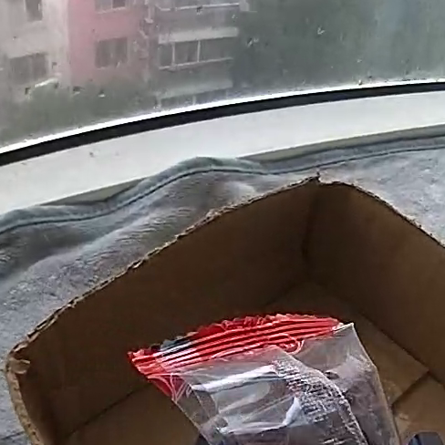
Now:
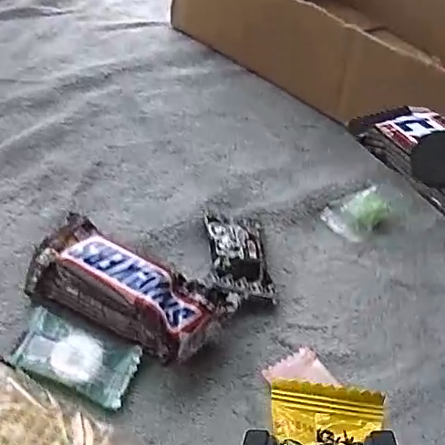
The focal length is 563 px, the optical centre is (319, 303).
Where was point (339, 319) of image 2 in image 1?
out of view
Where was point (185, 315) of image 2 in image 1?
out of view
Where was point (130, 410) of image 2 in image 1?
out of view
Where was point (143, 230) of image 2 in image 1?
out of view
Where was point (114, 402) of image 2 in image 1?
out of view
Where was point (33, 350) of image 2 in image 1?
out of view
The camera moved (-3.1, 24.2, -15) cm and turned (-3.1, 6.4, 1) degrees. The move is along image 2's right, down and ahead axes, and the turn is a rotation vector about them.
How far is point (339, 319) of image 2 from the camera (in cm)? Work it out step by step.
In image 1: out of view, so can't triangulate
Estimated depth ≈ 22.2 cm
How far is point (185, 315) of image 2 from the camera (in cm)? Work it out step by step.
In image 1: out of view, so can't triangulate
Estimated depth ≈ 18.9 cm
